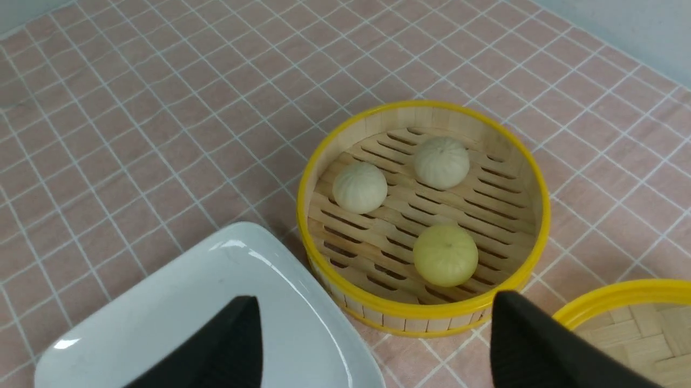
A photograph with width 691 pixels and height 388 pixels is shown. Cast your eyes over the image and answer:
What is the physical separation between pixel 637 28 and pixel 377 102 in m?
0.309

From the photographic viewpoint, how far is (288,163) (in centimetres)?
54.6

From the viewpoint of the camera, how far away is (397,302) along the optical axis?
420mm

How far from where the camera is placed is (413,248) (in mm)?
428

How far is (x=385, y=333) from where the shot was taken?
43.6cm

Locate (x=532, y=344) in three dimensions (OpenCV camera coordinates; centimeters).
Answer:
(3.3, 2.7, 9.3)

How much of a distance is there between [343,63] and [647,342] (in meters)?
0.448

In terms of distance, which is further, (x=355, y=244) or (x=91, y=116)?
(x=91, y=116)

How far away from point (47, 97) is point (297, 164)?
1.192ft

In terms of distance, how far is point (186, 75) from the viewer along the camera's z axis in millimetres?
640

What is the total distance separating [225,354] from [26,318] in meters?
0.490

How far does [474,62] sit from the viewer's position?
60.5cm

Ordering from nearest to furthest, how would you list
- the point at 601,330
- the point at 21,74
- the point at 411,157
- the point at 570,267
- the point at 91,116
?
the point at 601,330, the point at 570,267, the point at 411,157, the point at 91,116, the point at 21,74

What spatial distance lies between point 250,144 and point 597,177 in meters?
0.376

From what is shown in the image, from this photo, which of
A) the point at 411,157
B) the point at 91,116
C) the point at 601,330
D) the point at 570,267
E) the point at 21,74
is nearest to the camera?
the point at 601,330

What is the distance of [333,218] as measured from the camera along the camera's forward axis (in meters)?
0.472

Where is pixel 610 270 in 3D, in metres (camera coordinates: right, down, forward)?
(0.231, 0.062, 0.448)

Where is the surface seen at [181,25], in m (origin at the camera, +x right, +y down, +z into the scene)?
(-0.247, -0.253, 0.698)

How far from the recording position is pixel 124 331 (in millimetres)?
454

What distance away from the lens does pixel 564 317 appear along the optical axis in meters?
0.405

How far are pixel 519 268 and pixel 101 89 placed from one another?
0.561 m

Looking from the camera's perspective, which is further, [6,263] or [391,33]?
[391,33]

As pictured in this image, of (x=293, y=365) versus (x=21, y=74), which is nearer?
(x=293, y=365)
